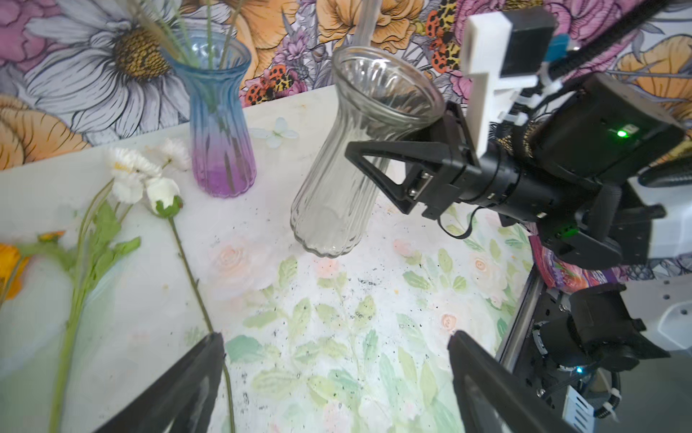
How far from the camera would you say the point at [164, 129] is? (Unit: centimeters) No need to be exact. 51 centimeters, roughly.
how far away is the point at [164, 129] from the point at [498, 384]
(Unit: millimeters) ~632 millimeters
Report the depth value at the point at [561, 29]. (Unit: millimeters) It's roughly 467 millimeters from the lens.
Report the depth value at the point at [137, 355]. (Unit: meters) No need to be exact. I'd estimate 0.29 meters.
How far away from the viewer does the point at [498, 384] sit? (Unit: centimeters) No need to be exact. It's 7 centimeters away.
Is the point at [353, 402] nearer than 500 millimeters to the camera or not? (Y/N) Y
